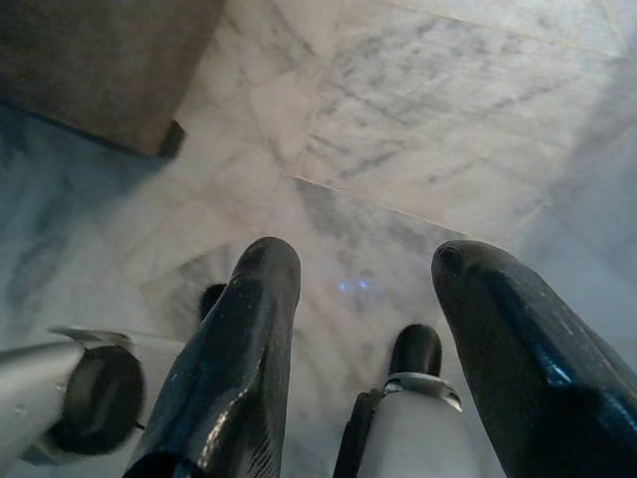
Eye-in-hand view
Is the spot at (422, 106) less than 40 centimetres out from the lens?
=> No
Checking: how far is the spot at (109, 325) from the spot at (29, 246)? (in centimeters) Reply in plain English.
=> They're about 28.0 centimetres apart.
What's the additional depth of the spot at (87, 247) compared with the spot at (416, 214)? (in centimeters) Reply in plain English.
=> The spot at (87, 247) sits 13.9 centimetres further back.
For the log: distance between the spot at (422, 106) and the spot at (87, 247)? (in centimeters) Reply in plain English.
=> Around 66.7 centimetres, point to point.
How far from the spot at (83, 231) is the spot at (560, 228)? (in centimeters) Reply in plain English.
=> I'd say 84.3 centimetres.
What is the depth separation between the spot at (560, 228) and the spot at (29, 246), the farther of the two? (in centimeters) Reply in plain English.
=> Around 22.6 centimetres deeper.
